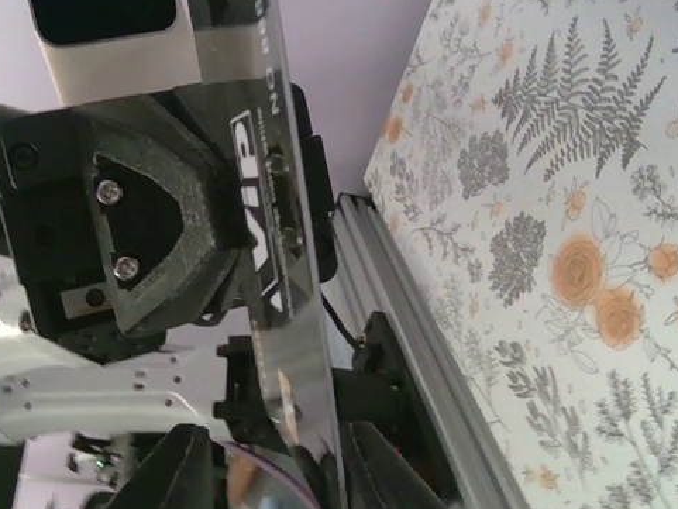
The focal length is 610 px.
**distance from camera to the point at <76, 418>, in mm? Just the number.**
436

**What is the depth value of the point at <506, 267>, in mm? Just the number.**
424

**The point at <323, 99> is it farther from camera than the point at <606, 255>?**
yes

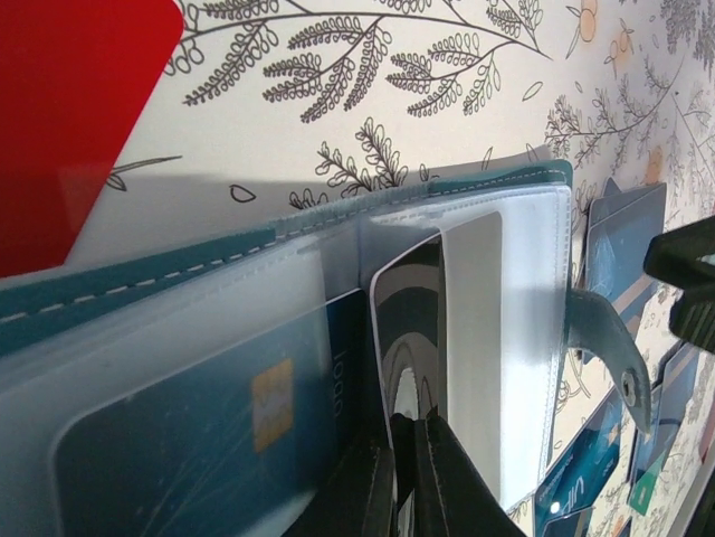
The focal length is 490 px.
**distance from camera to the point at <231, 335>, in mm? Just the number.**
63

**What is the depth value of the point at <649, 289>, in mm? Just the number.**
218

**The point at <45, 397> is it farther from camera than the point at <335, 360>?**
no

